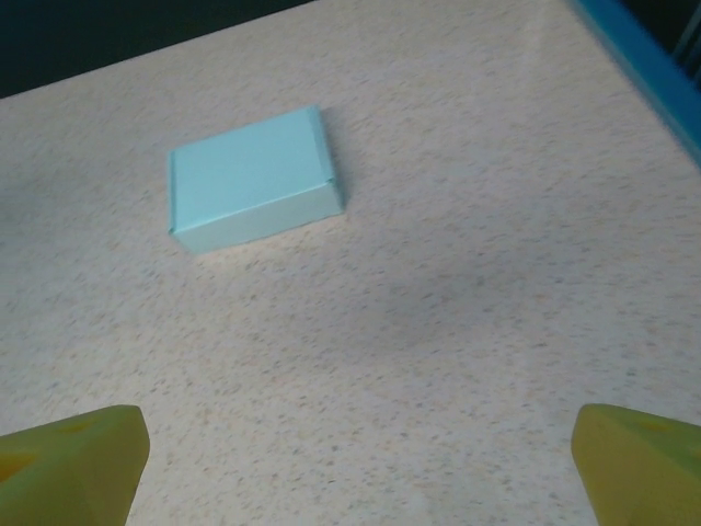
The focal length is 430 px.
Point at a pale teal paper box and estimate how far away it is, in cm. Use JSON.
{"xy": [254, 181], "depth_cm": 37.8}
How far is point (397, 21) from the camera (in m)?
0.514
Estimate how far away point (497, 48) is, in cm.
46.0
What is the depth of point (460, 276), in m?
0.347
